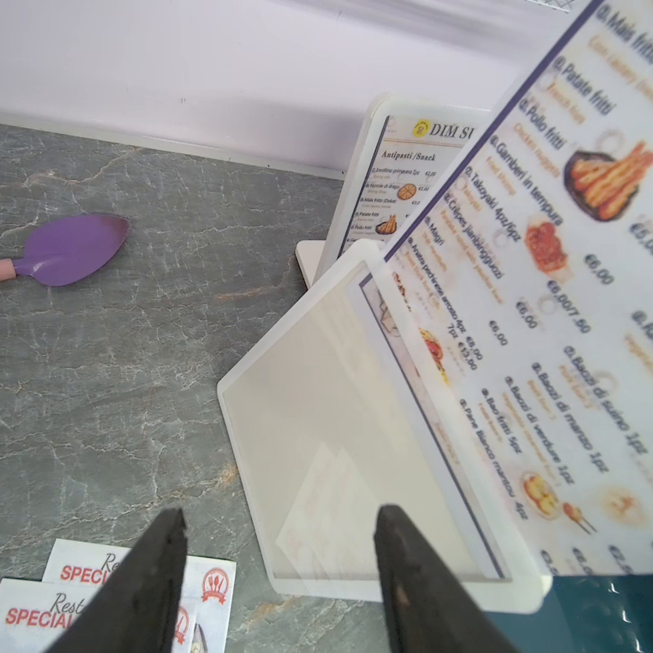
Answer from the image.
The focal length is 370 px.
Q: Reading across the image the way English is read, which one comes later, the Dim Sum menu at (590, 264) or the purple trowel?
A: the Dim Sum menu
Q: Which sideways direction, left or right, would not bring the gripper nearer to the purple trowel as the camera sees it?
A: right
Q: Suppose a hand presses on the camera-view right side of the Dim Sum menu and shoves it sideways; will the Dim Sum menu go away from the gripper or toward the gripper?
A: toward the gripper
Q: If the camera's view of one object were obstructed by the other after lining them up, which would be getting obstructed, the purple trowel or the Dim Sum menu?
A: the purple trowel
